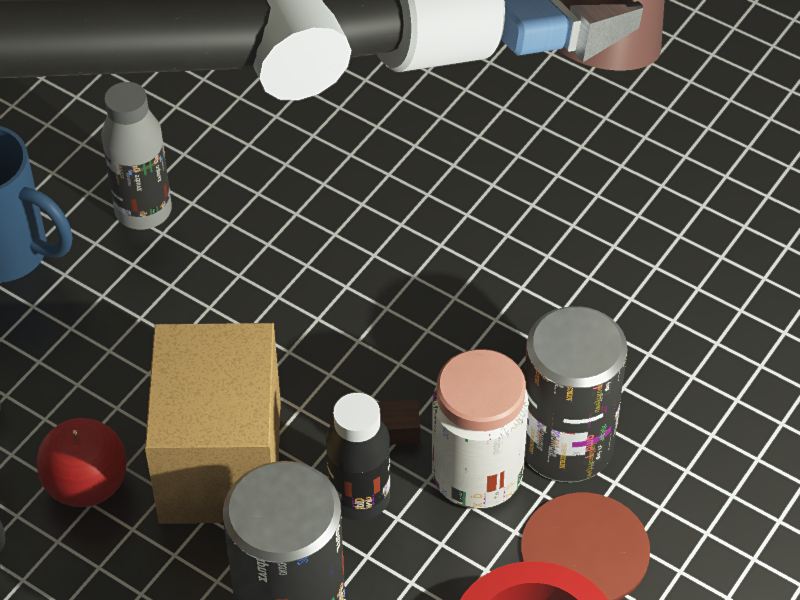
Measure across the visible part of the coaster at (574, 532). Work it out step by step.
Real size: about 8.5 cm
Edge pixels: (533, 514), (647, 565)
Size in pixels = sqrt((647 - 533)^2 + (565 - 514)^2) = 125 px
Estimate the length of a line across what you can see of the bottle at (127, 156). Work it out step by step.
Real size: about 4.3 cm
Edge pixels: (105, 160), (163, 150)
Size in pixels = sqrt((163 - 105)^2 + (160 - 150)^2) = 59 px
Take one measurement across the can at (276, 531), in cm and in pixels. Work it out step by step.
Real size: about 7.3 cm
Edge pixels: (225, 534), (341, 528)
Size in pixels = sqrt((341 - 225)^2 + (534 - 528)^2) = 116 px
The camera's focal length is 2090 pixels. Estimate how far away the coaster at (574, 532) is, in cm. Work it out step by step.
Depth = focal length * real size / size in pixels = 2090 * 8.5 / 125 = 142.1 cm
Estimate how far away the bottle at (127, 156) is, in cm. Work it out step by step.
Depth = focal length * real size / size in pixels = 2090 * 4.3 / 59 = 152.3 cm
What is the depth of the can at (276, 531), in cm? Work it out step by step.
Depth = focal length * real size / size in pixels = 2090 * 7.3 / 116 = 131.5 cm
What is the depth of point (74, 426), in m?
1.415
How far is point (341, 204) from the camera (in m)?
1.604
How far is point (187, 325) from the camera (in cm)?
141.6
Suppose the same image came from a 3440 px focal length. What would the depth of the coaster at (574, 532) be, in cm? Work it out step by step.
Depth = focal length * real size / size in pixels = 3440 * 8.5 / 125 = 233.9 cm
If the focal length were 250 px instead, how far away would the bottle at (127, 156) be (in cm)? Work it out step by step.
Depth = focal length * real size / size in pixels = 250 * 4.3 / 59 = 18.2 cm
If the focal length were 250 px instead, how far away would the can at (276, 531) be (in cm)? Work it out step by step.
Depth = focal length * real size / size in pixels = 250 * 7.3 / 116 = 15.7 cm
